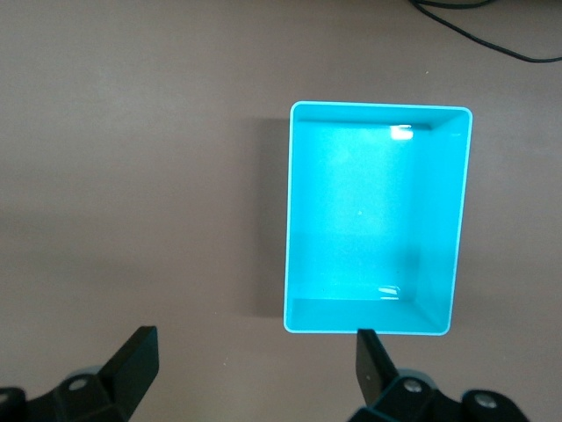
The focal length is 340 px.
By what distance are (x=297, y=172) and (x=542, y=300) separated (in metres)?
0.472

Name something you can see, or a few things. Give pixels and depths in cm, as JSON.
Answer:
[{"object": "turquoise bin", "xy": [439, 221], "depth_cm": 49.3}]

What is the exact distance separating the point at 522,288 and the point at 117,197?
69.0 cm

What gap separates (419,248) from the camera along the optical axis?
547mm

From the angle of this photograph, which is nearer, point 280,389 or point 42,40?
point 42,40

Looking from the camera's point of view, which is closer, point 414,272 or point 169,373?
point 414,272

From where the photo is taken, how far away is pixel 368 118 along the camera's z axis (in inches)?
19.48

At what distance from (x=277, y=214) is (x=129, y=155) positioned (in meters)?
0.251

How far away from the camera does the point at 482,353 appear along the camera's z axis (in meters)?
0.590

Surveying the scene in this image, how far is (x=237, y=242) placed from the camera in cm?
55.7

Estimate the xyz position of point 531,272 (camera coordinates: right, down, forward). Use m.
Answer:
(0.419, 0.100, 0.566)

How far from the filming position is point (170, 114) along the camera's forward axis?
523mm

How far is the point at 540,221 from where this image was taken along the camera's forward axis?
1.814 feet

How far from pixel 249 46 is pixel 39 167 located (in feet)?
1.255

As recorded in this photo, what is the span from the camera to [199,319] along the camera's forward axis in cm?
57.8

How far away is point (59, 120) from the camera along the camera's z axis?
1.716ft

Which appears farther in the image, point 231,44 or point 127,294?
point 127,294

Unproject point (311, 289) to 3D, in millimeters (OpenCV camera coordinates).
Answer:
(48, 129, 571)
